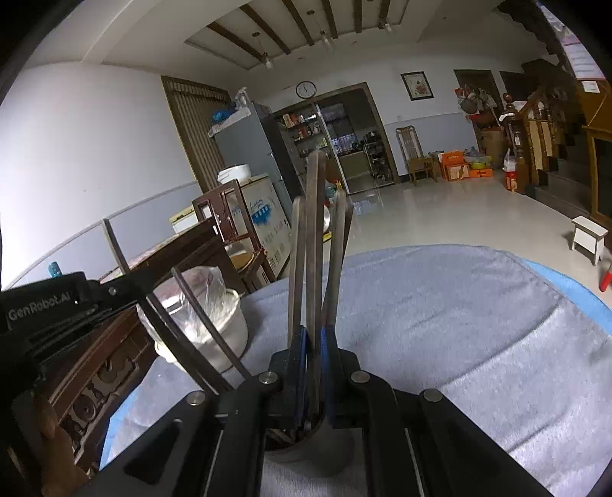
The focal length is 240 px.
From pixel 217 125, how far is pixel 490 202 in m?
3.283

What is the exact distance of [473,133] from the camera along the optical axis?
119.15 inches

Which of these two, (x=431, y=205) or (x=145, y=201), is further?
(x=431, y=205)

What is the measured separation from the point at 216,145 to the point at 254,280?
210.4 cm

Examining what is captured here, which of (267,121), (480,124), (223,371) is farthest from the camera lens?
(480,124)

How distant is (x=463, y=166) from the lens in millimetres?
2869

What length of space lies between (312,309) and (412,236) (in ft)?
6.770

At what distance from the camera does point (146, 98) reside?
4.511 ft

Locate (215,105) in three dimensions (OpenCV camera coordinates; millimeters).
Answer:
(-1331, -2318, 2525)

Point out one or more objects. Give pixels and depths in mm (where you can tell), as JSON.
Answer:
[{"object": "white stool", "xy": [589, 233]}, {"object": "cup", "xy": [302, 447], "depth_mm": 124}]

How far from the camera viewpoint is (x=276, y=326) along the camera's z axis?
0.414 metres

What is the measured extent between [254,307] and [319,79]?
4.381m

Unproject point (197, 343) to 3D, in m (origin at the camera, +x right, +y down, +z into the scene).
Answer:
(-0.155, 0.102, 0.287)

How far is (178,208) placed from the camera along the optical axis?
1789 millimetres

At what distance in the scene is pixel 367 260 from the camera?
1.668 feet

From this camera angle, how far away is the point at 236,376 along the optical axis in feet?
1.068

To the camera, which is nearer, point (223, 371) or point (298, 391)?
point (298, 391)

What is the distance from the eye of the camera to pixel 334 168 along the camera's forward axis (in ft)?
13.192
